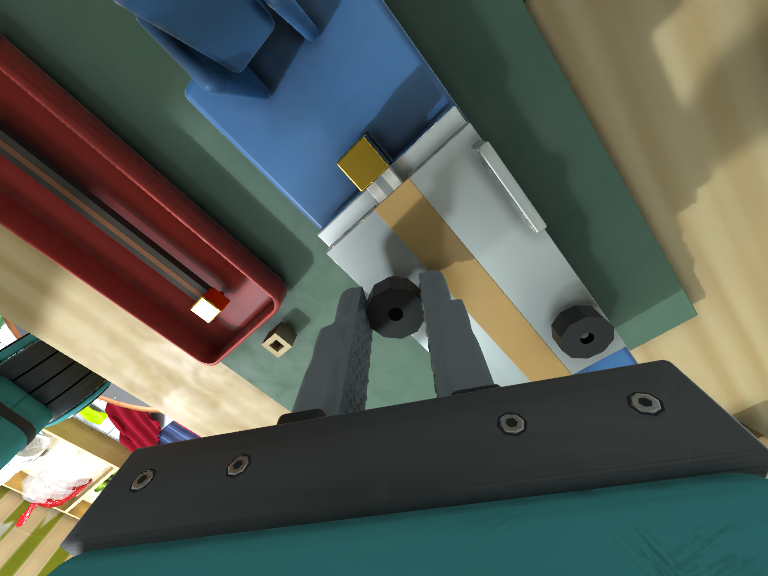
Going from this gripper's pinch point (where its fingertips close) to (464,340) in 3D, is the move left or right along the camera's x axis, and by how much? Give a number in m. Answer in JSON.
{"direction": "right", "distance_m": 0.018}

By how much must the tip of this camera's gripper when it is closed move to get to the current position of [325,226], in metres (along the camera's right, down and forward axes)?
(-0.034, -0.035, 0.012)

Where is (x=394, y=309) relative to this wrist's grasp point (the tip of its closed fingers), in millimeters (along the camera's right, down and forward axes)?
(0, 5, -1)

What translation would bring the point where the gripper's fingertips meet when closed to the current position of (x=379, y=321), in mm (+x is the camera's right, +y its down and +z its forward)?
(-7, 10, -10)

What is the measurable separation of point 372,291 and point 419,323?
2.5cm

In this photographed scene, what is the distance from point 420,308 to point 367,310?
0.074 ft

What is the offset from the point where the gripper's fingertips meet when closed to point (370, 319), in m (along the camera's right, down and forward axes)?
(-0.011, 0.009, -0.010)

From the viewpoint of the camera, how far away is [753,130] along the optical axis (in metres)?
0.203

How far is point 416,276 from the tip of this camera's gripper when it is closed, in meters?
0.021

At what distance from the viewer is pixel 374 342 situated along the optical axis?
0.888ft

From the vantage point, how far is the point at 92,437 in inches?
61.19

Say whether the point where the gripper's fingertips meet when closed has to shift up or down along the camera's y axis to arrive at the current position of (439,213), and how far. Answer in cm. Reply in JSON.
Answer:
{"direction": "up", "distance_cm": 3.9}

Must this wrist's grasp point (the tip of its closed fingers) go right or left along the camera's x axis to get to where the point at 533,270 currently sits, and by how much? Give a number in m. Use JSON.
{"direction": "right", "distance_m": 0.069}

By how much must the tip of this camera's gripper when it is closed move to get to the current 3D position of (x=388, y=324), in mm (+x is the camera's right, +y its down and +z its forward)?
(-3, 11, -9)

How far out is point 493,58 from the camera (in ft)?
0.589

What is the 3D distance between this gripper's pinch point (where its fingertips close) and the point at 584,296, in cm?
10.0

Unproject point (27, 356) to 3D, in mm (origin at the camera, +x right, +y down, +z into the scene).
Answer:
(-531, 102, 490)

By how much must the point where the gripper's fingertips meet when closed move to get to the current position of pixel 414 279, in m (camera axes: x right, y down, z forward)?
(0.010, -0.009, 0.015)

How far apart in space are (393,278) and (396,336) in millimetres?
26

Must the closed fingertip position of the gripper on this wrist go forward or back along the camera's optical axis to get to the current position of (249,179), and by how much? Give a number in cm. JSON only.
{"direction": "forward", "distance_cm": 6.0}
